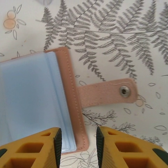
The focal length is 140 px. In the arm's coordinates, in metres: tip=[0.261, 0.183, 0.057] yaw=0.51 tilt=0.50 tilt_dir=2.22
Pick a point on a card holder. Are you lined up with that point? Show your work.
Card holder: pixel (35, 104)
Where the gripper would land: (82, 119)
Error right in the picture: about -0.048 m
Error up in the picture: about 0.014 m
Picture right, in the arm's axes = (cos(yaw), sin(yaw)) = (cos(0.51), sin(0.51)) = (0.873, 0.488)
Picture up, in the arm's axes = (-sin(yaw), cos(yaw)) = (-0.488, 0.873)
Move = error right * picture right + error up * picture up = -0.048 * (0.873, 0.488) + 0.014 * (-0.488, 0.873) = (-0.049, -0.011) m
Goal = tip + move = (0.261, 0.183) + (-0.049, -0.011) = (0.212, 0.172) m
Distance to move = sqrt((-0.049)^2 + (-0.011)^2) = 0.050 m
Lined up (within 0.02 m)? 0.050 >= 0.02, so no
